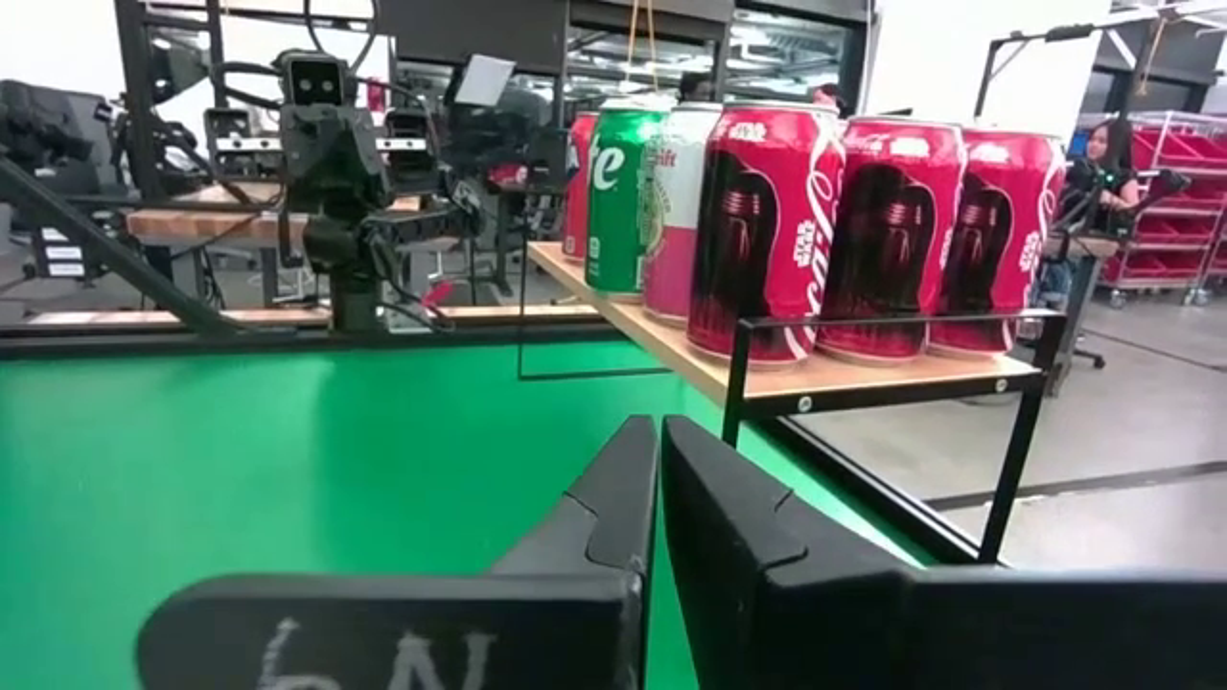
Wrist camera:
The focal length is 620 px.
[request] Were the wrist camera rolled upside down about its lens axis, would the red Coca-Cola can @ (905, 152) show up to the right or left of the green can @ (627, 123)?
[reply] left
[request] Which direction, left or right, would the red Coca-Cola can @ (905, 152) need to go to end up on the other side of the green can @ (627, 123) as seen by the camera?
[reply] left
